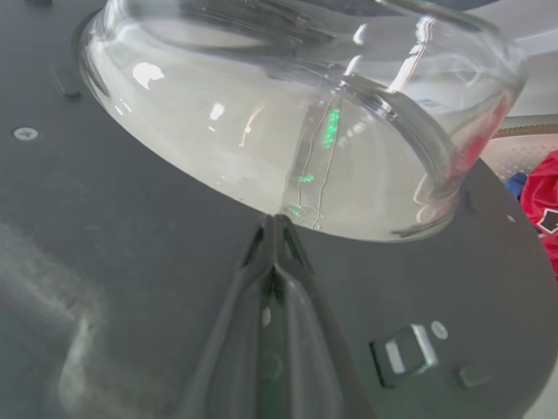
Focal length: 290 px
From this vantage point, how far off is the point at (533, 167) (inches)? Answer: 17.8
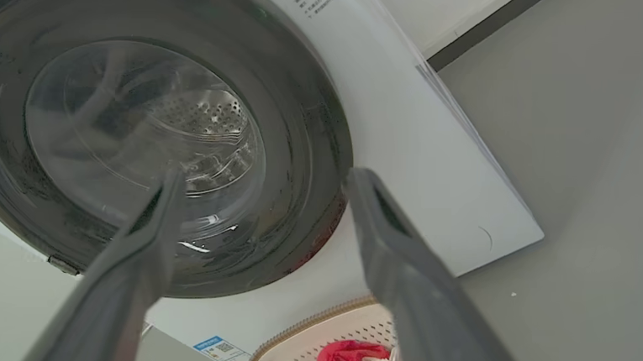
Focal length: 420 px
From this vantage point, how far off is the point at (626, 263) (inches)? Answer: 22.2
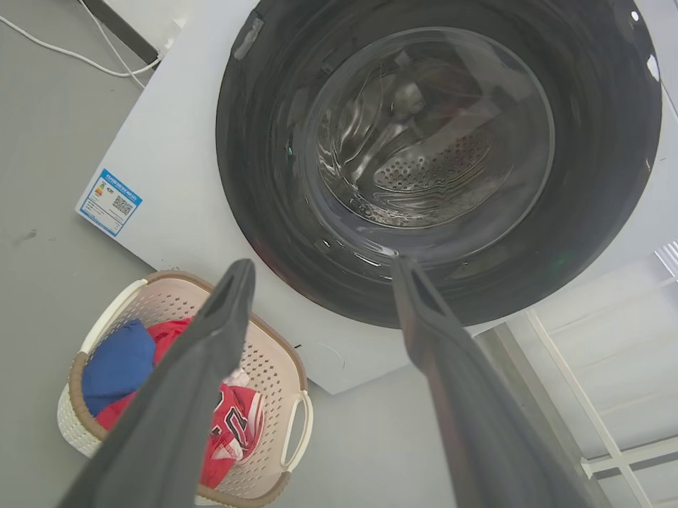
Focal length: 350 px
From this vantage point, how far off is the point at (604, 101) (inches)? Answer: 13.1
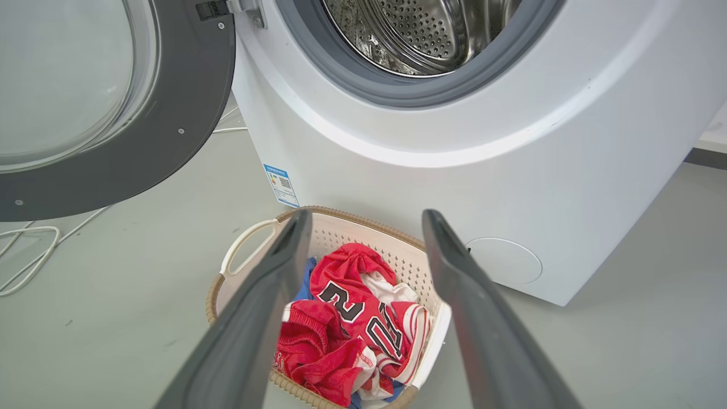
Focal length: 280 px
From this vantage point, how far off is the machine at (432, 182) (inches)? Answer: 15.8
